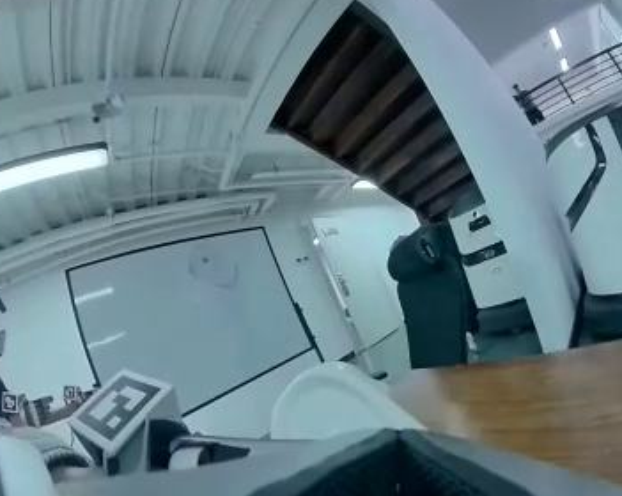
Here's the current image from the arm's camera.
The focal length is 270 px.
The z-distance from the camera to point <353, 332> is 3.42 meters.
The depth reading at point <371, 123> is 2.25 meters.
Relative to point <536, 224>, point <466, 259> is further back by 0.67 meters.
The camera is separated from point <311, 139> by 2.57 meters.
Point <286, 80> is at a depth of 1.91 meters.
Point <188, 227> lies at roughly 3.26 meters from the camera.
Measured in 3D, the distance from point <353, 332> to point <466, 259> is 2.12 meters.
